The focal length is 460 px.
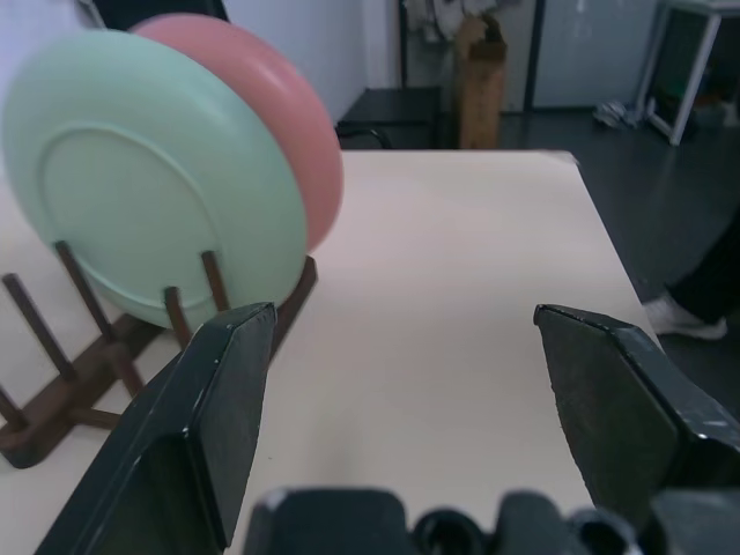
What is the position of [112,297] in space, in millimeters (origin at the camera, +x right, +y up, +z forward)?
(-164, -11, 289)

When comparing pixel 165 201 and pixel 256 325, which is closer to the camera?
pixel 256 325

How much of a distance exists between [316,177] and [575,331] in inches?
8.89

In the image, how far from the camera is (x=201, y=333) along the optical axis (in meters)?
0.075

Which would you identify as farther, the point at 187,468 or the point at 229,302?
the point at 229,302

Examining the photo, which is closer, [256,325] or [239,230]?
[256,325]

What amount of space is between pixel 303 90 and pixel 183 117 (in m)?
0.086

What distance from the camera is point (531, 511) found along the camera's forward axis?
0.170 ft

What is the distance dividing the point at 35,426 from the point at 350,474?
0.175 m

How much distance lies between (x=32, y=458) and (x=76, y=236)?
125mm

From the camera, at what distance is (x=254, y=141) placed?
22.1cm

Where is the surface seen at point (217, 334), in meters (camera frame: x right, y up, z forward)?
(-0.025, -0.009, 0.075)

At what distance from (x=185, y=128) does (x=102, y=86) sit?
4.2 centimetres

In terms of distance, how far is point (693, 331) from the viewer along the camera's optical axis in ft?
4.235

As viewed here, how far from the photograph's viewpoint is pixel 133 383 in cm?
19.3

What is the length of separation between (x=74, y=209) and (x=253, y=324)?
0.730ft

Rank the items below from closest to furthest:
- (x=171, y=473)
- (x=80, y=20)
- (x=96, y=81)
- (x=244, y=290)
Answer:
(x=171, y=473) → (x=96, y=81) → (x=244, y=290) → (x=80, y=20)

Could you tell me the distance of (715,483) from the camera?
61mm

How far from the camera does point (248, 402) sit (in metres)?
0.081

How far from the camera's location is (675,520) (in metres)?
0.051

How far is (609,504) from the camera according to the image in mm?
73

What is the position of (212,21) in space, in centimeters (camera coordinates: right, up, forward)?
(-9.1, 15.0, 26.1)

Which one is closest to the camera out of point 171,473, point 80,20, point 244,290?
point 171,473
